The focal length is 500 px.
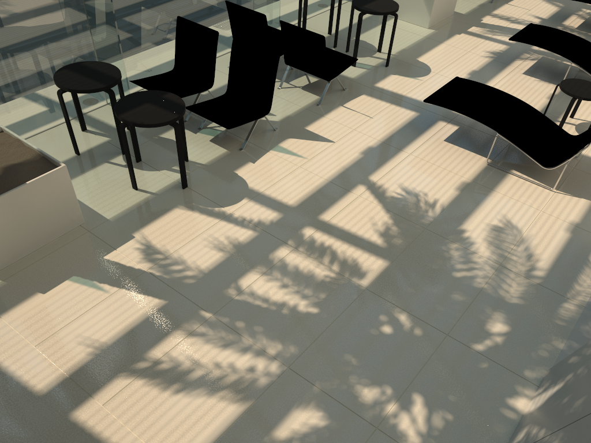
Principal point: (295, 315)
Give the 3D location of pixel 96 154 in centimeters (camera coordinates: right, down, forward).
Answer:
(-225, -182, 570)

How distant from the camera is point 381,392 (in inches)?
152

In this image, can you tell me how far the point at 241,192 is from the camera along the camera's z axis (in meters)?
5.39

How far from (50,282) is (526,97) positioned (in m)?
6.82

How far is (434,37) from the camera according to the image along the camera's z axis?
28.0 ft

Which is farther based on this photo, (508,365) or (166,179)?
(166,179)

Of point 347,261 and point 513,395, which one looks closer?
point 513,395

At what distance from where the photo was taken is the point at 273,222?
16.7 feet

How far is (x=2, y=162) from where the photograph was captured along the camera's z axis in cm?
445

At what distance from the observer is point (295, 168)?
5752 millimetres

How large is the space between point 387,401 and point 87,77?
4.51 metres

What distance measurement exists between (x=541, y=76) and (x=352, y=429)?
6.99m

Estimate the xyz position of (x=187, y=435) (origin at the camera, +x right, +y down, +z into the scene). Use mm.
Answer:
(-758, 846, 3524)

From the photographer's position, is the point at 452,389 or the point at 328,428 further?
the point at 452,389

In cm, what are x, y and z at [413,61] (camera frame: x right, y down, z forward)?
(184, -396, 785)

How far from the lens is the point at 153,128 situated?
6128mm

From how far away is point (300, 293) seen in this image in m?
4.47

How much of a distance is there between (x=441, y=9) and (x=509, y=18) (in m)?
1.53

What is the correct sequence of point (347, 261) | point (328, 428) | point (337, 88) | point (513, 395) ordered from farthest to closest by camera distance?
point (337, 88) → point (347, 261) → point (513, 395) → point (328, 428)

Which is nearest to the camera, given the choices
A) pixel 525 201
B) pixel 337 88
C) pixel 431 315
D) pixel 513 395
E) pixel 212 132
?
pixel 513 395

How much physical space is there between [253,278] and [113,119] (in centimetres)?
325

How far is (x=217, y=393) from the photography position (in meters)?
3.76

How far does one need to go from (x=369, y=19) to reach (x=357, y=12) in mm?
384
